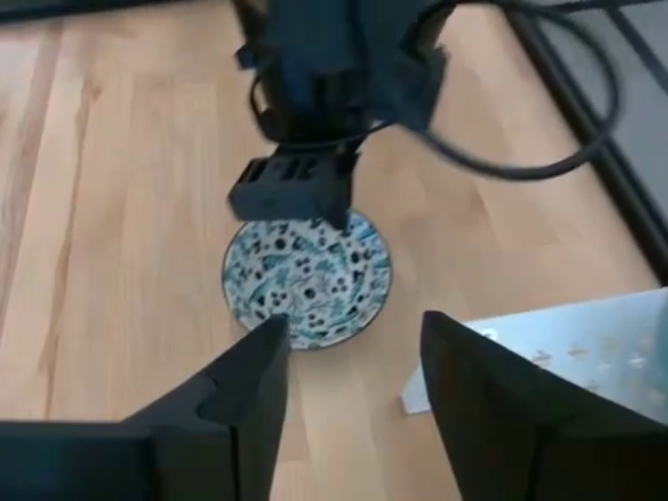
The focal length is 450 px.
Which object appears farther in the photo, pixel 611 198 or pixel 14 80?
pixel 14 80

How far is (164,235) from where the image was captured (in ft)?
1.290

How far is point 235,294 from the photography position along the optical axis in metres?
0.325

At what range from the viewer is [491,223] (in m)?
0.401

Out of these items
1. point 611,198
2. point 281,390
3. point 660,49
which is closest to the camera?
point 281,390

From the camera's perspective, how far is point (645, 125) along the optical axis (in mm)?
1591

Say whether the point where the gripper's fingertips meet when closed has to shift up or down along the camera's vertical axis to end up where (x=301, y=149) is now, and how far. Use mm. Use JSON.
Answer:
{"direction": "up", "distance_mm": 79}

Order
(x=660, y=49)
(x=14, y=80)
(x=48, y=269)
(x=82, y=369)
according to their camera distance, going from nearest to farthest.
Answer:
(x=82, y=369) < (x=48, y=269) < (x=14, y=80) < (x=660, y=49)

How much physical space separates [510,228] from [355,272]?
0.504 feet

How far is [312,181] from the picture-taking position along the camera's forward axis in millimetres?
234

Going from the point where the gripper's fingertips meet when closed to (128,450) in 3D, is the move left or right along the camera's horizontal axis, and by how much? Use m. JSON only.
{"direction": "left", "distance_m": 0.020}

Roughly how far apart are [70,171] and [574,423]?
1.582 ft

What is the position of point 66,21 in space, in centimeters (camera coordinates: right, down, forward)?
(-34.8, -29.7, 56.0)

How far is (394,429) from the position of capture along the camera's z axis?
31.7 cm

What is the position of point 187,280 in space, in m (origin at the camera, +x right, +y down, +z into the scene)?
(-0.124, 0.025, 0.372)

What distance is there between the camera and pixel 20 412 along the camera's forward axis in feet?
1.040

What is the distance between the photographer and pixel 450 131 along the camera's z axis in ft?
1.495

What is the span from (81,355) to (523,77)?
1.667 feet

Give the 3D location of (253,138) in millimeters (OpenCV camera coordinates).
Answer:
(-81, -113, 452)

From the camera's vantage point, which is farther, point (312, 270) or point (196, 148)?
point (196, 148)

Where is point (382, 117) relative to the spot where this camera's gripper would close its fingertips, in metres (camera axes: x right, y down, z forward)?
(0.023, -0.095, 0.150)

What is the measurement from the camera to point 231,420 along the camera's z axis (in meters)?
0.058

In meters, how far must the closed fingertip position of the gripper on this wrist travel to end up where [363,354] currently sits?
0.241

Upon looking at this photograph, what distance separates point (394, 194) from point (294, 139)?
0.541ft

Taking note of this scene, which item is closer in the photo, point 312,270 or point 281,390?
point 281,390

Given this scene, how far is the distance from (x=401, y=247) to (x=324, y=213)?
6.55 inches

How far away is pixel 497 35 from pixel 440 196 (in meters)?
0.251
